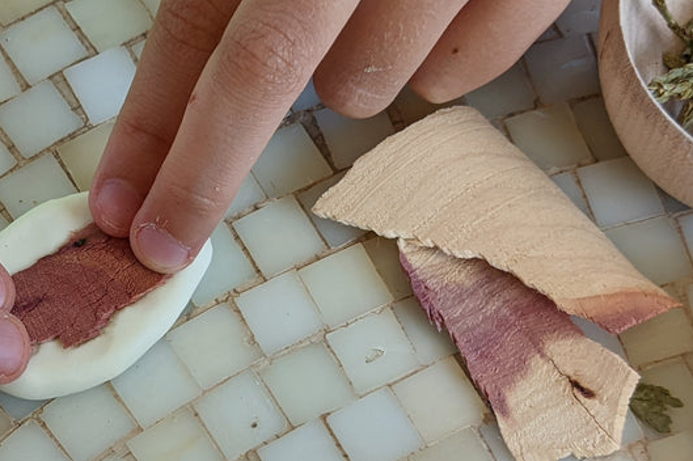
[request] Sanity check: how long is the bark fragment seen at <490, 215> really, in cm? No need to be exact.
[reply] 7 centimeters.
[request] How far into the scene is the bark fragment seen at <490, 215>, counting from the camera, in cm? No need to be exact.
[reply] 31 centimeters.
